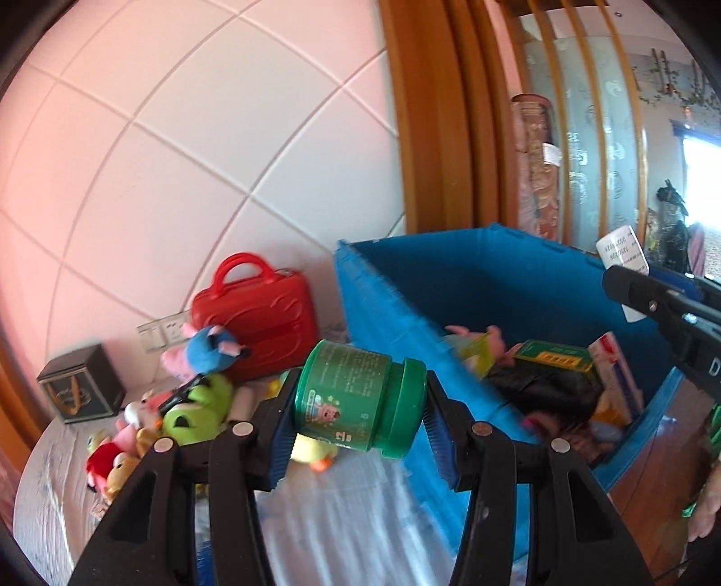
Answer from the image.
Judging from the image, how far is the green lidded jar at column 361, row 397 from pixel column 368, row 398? 3 mm
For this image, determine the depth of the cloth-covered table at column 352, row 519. 315 mm
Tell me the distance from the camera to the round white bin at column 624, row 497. Not in view
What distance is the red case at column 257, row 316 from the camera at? 570 mm
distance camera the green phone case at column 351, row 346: Not visible
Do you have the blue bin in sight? Yep
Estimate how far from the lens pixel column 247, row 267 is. 636 mm
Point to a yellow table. Not in the image
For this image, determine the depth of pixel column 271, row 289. 579 mm
